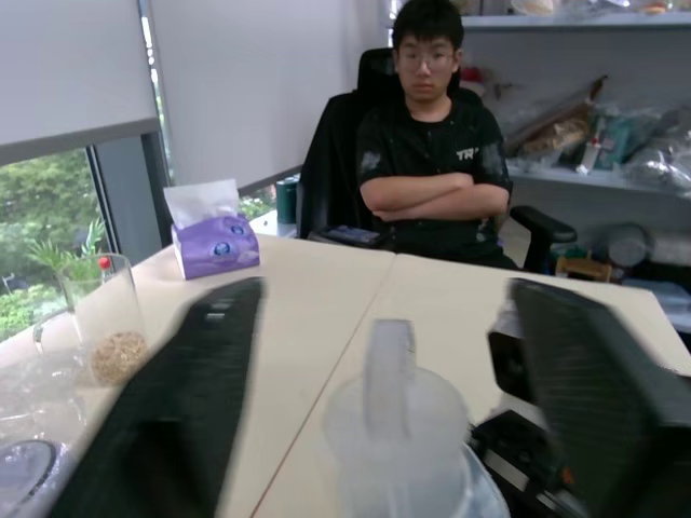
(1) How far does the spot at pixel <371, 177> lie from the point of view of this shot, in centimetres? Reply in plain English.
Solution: Its depth is about 113.5 cm.
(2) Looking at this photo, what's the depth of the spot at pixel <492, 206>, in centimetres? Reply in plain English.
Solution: Looks like 108.9 cm.
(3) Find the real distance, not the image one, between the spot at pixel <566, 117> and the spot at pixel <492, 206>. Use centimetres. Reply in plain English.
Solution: Approximately 62.2 cm.
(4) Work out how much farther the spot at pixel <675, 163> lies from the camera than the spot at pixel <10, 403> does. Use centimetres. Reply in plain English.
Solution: That's about 92.5 cm.
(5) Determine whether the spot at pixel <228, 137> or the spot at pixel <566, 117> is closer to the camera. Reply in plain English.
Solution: I'd say the spot at pixel <228, 137>.
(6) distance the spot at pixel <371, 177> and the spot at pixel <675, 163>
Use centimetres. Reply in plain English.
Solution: Just about 94.2 cm.
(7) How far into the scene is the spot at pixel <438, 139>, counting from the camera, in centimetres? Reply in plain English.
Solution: That's 112.3 cm.
